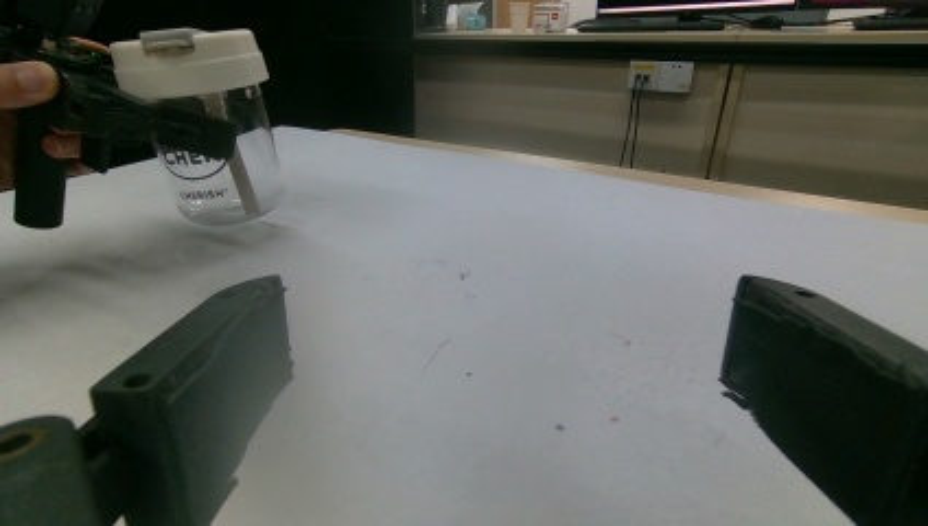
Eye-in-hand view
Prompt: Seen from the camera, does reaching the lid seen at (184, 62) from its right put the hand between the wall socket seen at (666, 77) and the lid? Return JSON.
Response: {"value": "yes"}

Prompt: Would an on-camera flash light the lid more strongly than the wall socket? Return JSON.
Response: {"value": "yes"}

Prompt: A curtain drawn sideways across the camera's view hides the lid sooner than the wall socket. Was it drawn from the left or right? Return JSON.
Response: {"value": "left"}

